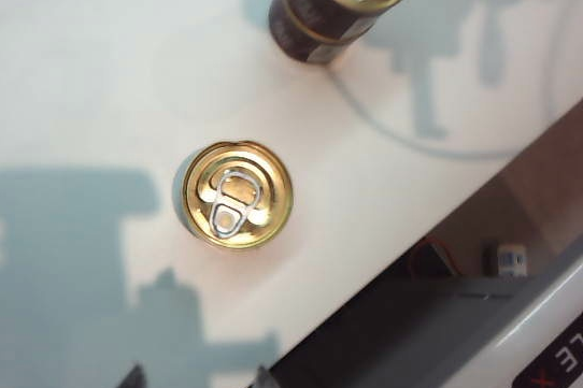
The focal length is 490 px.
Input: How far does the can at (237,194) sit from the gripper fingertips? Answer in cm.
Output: 14.4 cm, roughly.
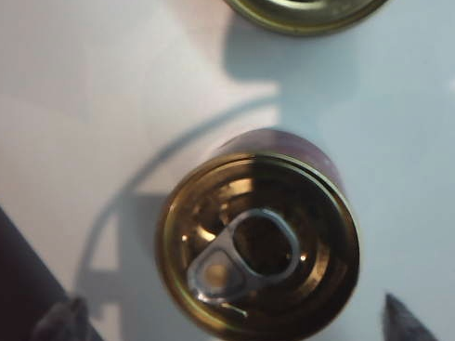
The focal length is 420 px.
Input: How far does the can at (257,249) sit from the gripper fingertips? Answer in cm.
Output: 1.8 cm, roughly.
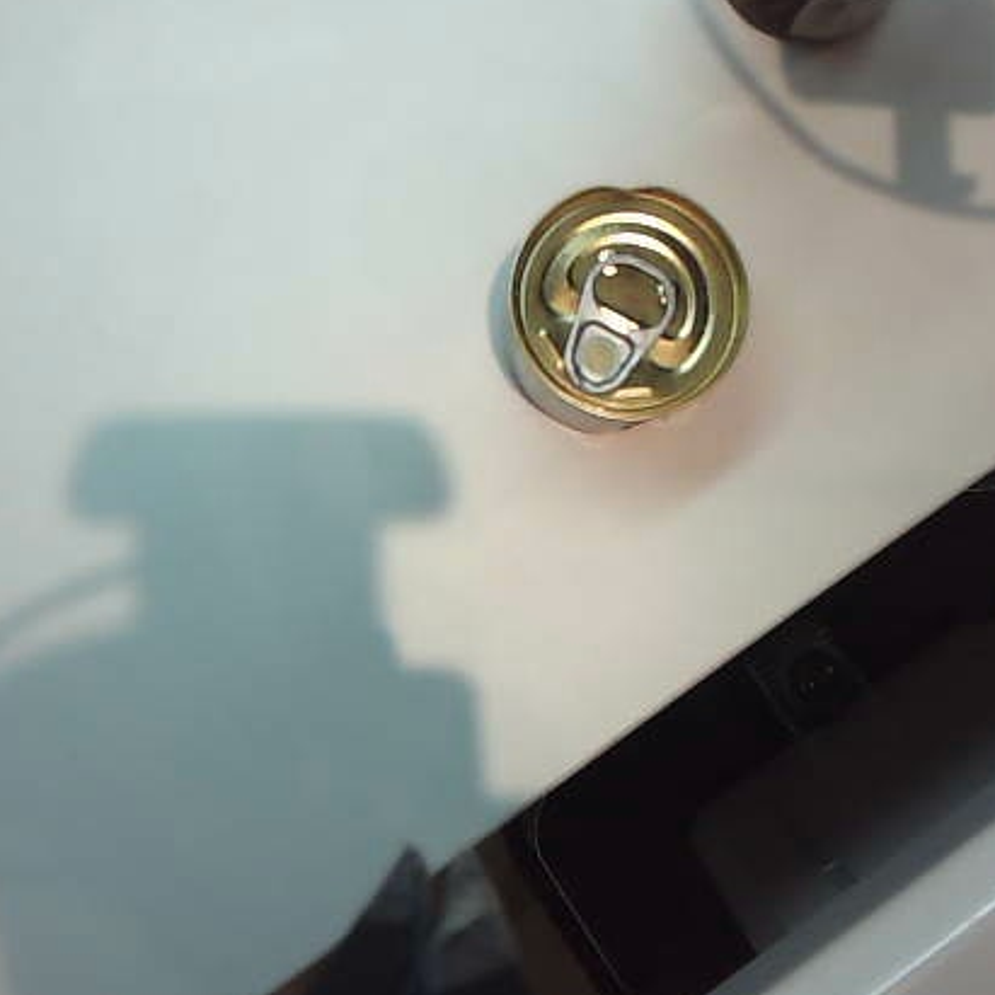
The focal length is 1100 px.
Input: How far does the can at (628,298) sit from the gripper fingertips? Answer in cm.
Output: 17.2 cm, roughly.
